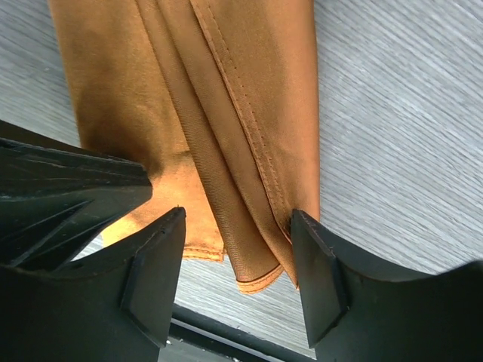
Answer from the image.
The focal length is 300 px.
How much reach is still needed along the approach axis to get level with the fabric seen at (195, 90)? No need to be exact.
2 centimeters
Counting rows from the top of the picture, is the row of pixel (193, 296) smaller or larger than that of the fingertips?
larger
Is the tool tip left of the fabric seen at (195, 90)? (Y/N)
N
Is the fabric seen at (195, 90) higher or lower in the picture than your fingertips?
higher
